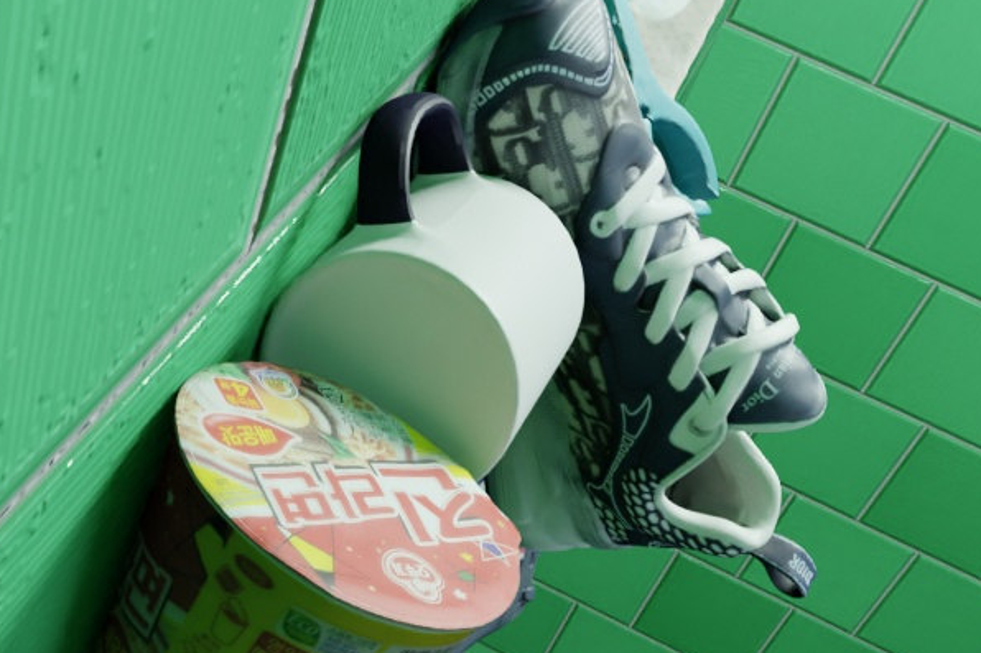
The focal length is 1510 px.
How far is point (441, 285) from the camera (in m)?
0.427
